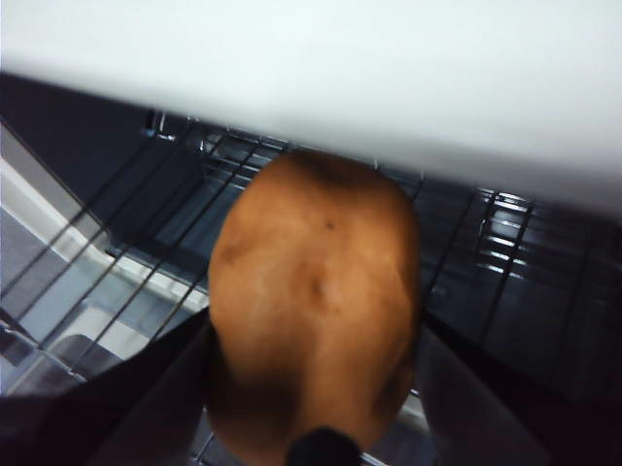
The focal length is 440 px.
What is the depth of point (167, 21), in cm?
6.2
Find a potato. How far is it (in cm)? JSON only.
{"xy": [314, 266], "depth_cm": 9.8}
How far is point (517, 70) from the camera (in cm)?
5.1
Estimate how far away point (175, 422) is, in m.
0.101
